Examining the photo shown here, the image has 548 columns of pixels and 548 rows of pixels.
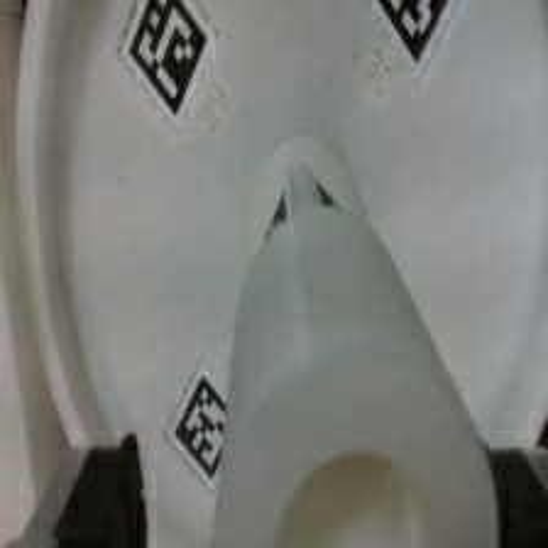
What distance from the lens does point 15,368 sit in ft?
0.456

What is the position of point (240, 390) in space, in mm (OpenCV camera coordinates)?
(-6, 11, 62)

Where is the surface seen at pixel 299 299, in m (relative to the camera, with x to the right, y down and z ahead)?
(0.004, 0.003, 0.064)

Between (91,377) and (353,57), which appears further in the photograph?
(91,377)

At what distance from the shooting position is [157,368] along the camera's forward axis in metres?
0.163

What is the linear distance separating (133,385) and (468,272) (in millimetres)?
140

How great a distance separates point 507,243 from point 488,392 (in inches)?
1.45

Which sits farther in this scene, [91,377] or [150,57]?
[91,377]

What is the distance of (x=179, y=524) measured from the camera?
6.87 inches

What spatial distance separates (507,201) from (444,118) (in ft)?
0.105

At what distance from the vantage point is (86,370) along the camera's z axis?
0.161m

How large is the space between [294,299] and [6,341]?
0.400 ft

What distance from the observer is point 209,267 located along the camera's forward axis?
15.5cm

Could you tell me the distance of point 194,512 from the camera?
0.175 metres

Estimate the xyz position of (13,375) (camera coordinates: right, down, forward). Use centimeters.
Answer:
(-9.5, 2.1, 13.9)

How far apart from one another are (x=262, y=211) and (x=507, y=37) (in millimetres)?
95

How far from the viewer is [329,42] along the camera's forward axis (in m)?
0.141

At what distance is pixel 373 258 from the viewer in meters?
0.074

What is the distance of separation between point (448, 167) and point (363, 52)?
42 millimetres

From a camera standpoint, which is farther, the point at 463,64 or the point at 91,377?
the point at 91,377

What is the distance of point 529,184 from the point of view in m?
0.149
